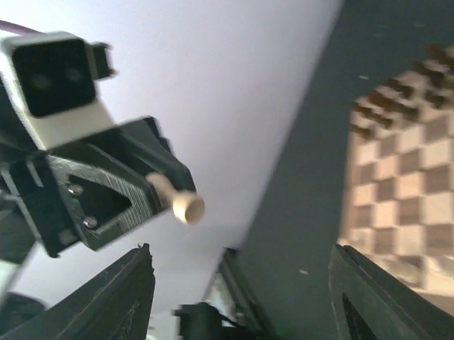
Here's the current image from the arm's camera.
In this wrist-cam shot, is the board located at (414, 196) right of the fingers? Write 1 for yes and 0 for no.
1
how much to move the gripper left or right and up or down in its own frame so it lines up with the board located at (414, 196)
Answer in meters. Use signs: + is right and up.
[0.18, -0.10]
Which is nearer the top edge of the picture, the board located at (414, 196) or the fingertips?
the board located at (414, 196)
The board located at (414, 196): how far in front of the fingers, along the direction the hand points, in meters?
0.19
